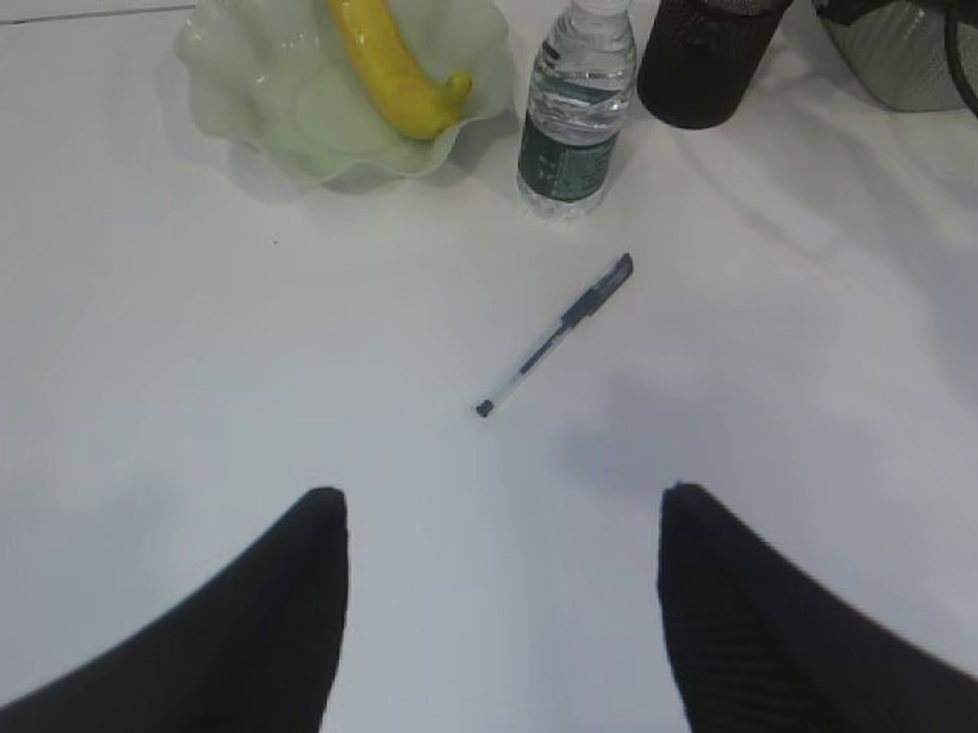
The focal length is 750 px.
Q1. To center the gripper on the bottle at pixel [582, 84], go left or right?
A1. To grasp the bottle at pixel [582, 84], the jaws have to slide right.

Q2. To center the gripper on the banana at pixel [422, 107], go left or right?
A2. To grasp the banana at pixel [422, 107], the jaws have to slide left.

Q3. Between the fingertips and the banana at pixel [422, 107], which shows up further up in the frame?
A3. In the frame, the banana at pixel [422, 107] appears further up.

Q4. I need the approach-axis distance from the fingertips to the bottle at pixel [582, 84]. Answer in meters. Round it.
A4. The axial distance from the jaws to the bottle at pixel [582, 84] is 0.34 m.

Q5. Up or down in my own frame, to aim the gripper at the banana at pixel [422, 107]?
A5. For pointing at the banana at pixel [422, 107], the required vertical shift in the gripper's own frame is up.

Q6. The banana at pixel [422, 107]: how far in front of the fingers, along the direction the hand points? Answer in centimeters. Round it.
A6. Along where the gripper points, the separation between its tips and the banana at pixel [422, 107] is 41 cm.

